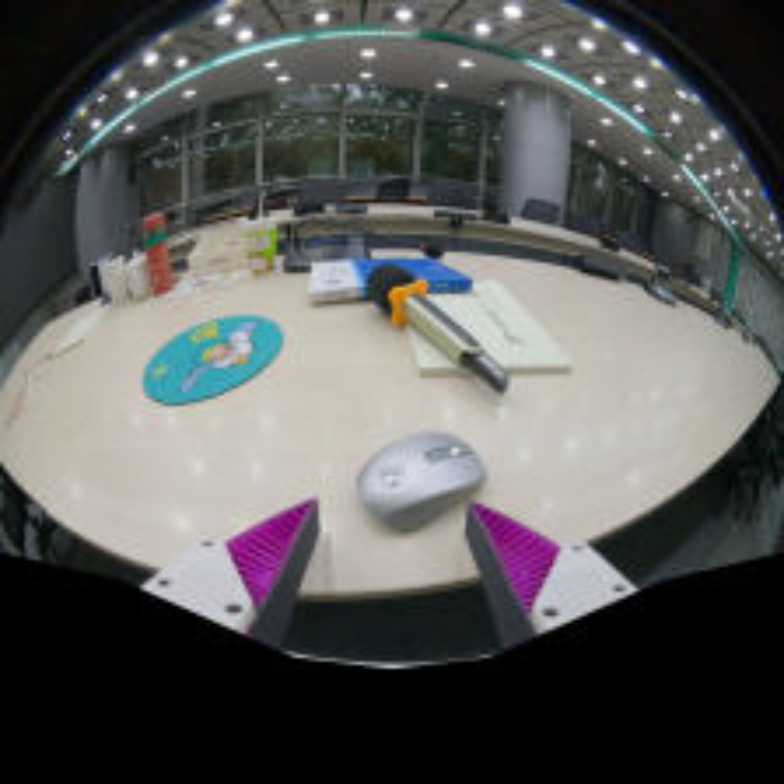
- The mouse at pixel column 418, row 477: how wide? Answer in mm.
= 63
